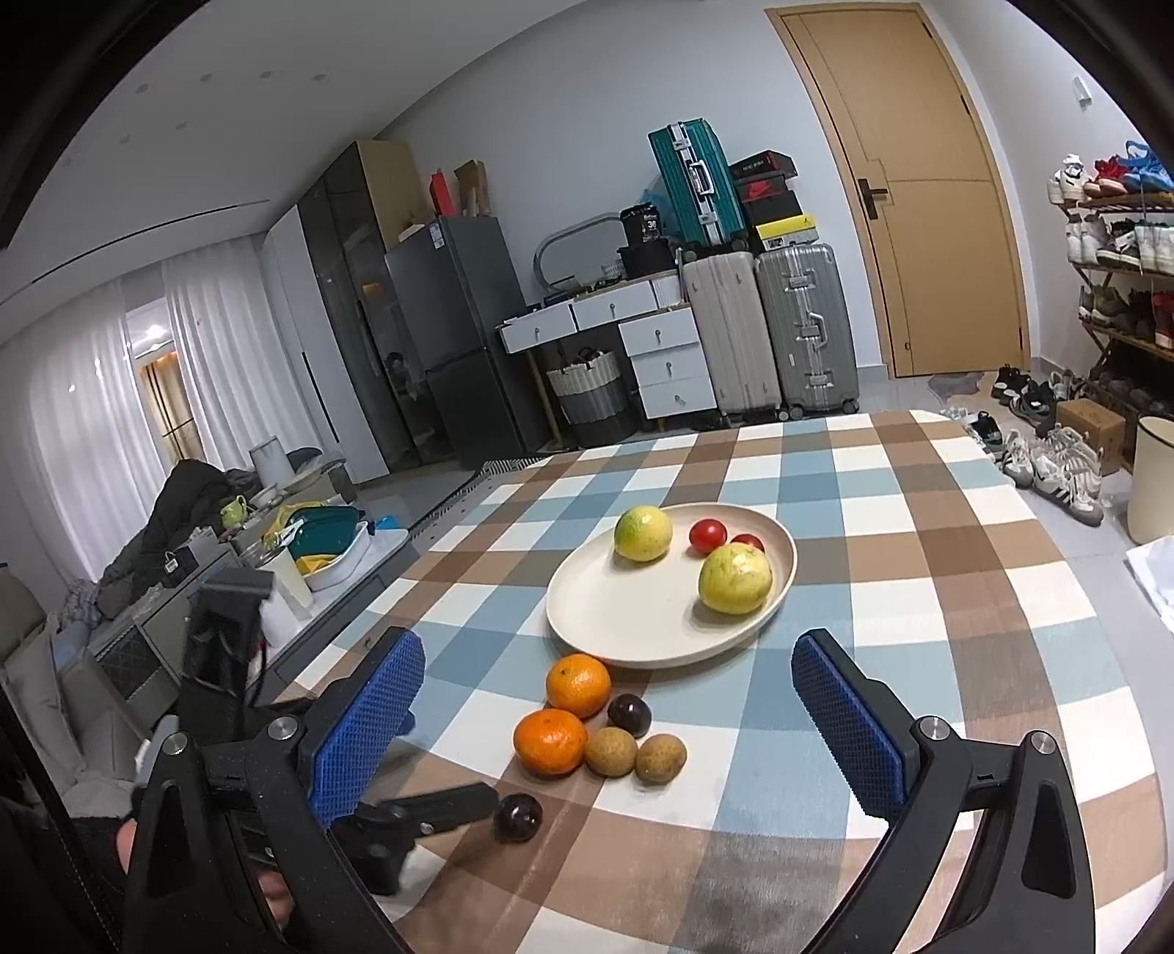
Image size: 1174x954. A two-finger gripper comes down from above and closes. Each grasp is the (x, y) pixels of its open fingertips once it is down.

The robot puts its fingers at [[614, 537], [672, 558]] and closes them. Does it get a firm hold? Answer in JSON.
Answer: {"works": true}

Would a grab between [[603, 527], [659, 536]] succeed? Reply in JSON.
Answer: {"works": false, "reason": "finger_hits_object"}

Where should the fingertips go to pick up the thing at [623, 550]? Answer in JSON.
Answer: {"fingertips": [[600, 558], [688, 528]]}

